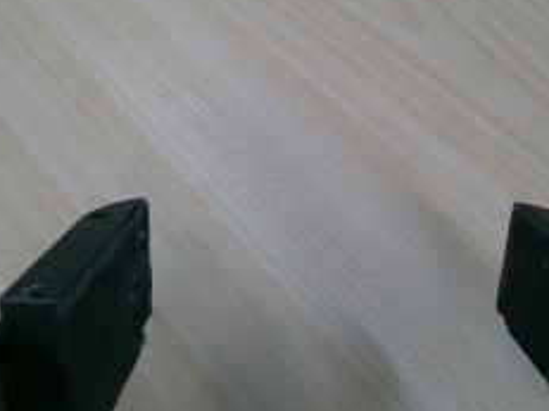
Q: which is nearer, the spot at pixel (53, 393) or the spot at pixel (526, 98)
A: the spot at pixel (53, 393)
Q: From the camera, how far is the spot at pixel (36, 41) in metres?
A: 0.155 m
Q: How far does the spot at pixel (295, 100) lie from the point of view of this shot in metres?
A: 0.158 m
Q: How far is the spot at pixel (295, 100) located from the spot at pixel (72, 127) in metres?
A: 0.065 m
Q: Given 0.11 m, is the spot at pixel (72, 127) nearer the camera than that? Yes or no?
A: no
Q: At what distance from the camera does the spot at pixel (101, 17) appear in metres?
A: 0.162 m
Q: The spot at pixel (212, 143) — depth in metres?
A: 0.148 m
